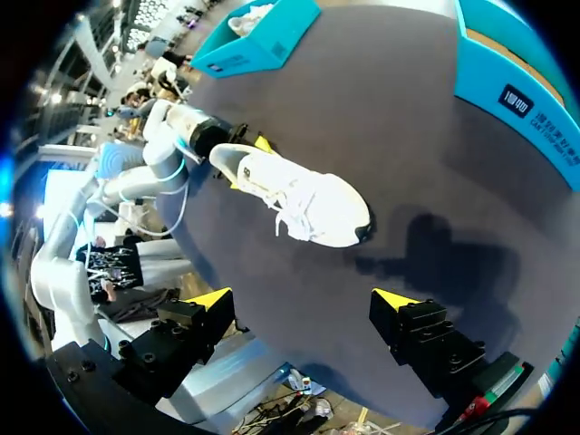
Of the shoe at 300,199 and pixel 323,372, the more remote from the camera is pixel 323,372.
Pixel 151,166 and the shoe at 300,199 are 0.418 m apart.
Seen from the camera, of pixel 319,300 and pixel 267,311 the further one is pixel 267,311.
Going straight from pixel 267,311 to pixel 319,300 covers 0.136 m.
A string stretched from pixel 334,104 to pixel 323,372 would measure 0.551 m.
In this image, the depth of pixel 151,166 is roughly 0.362 m.
Ranking pixel 294,208 and pixel 334,104 by depth, the farther comes out as pixel 334,104.
Along the camera's viewing axis, pixel 399,323 is 0.073 m out.
